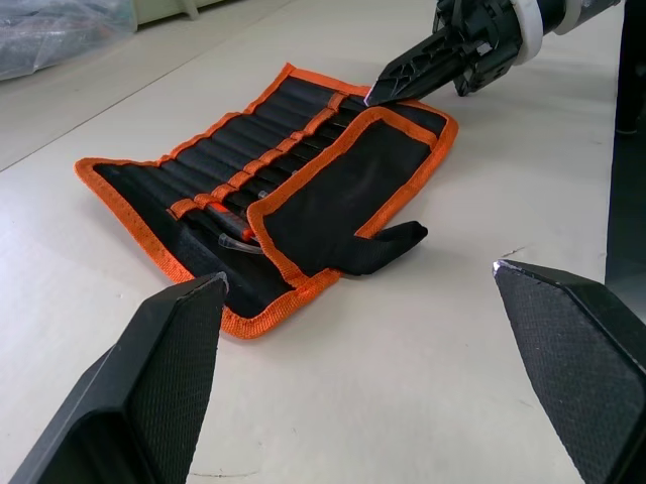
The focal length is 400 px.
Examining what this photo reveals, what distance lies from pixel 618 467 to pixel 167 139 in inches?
11.34

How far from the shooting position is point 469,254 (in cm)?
20.3

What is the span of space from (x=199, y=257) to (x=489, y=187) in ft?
0.561

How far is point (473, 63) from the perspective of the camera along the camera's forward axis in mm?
260

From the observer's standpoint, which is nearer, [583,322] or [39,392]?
[583,322]

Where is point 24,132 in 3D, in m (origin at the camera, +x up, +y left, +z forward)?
(0.082, 0.223, 0.295)

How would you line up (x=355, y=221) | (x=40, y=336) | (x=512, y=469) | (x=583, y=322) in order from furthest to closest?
(x=355, y=221) → (x=40, y=336) → (x=512, y=469) → (x=583, y=322)

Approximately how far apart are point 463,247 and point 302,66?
0.233 meters

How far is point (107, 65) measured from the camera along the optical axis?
0.374 m

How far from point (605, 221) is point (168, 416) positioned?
23.7 cm

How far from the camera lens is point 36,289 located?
19.1 centimetres

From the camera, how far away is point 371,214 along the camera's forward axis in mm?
222

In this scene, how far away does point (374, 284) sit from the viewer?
192 millimetres

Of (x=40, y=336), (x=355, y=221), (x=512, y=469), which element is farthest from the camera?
(x=355, y=221)

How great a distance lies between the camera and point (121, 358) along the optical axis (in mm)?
63

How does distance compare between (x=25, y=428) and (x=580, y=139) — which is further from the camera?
(x=580, y=139)

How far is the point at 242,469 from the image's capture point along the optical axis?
0.445 feet

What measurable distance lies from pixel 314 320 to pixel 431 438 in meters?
0.066

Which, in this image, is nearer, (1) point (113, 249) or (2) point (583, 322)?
(2) point (583, 322)

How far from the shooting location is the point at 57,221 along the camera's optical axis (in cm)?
22.2

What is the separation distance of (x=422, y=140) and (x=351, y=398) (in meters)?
0.175

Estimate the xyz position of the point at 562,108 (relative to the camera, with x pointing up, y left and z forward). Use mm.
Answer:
(99, -179, 293)

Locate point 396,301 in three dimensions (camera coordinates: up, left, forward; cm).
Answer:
(-2.8, -3.4, 18.4)
